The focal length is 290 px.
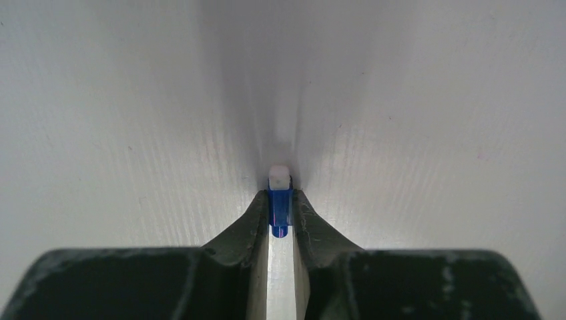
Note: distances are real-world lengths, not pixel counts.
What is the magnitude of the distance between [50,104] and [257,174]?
0.094 m

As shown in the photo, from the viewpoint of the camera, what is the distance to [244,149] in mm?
135

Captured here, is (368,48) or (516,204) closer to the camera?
(368,48)

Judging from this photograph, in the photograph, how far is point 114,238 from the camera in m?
0.162

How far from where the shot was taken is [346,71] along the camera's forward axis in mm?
118

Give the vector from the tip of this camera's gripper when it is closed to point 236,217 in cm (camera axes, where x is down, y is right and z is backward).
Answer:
(1.3, -2.4, -0.6)

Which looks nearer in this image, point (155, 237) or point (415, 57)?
point (415, 57)

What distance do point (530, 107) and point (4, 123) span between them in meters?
0.234

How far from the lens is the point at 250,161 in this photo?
0.138m

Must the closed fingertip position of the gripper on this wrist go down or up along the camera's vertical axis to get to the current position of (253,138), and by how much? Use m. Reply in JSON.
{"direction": "up", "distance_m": 0.028}

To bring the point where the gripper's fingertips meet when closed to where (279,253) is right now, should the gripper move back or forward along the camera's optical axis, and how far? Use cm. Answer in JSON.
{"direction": "forward", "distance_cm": 2.2}

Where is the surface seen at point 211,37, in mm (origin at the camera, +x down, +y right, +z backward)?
(-47, -28, -109)

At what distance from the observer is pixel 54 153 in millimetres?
133

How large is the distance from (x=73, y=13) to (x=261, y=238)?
10.6cm

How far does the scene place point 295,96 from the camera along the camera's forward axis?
4.81 inches

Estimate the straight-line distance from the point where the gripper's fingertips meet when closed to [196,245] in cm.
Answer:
6.1

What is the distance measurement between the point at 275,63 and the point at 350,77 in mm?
32

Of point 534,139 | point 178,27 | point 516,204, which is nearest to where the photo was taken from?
point 178,27

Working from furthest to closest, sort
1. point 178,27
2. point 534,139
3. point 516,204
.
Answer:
1. point 516,204
2. point 534,139
3. point 178,27

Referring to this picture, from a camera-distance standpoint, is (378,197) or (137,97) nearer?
(137,97)

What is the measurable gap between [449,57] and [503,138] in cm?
5.3

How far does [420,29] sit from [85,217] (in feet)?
0.604

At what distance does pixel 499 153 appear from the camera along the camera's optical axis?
0.140m

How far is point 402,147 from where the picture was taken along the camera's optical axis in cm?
13.7

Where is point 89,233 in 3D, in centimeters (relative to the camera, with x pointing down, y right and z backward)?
(4.0, -10.9, -15.9)

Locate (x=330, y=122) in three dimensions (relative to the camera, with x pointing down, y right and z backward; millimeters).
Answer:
(-17, 21, -129)

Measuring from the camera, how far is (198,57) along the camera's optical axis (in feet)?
0.370
